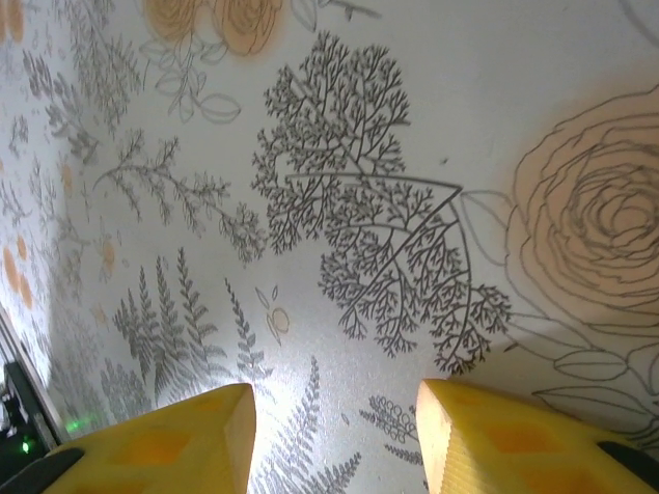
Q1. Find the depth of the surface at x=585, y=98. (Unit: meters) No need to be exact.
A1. 0.06m or so.

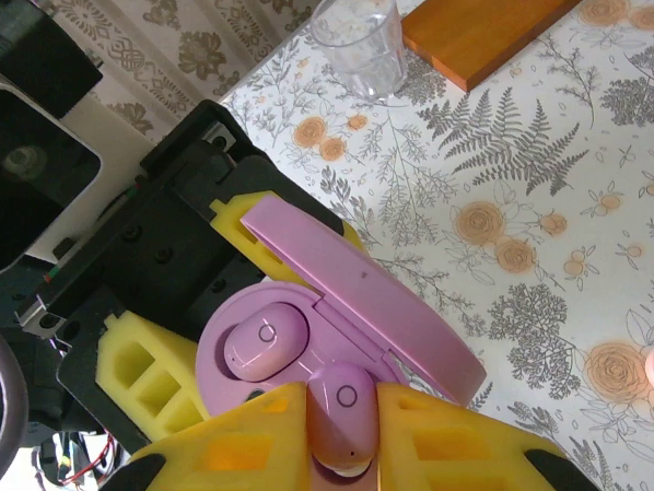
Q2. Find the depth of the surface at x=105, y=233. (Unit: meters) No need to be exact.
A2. 0.13m or so.

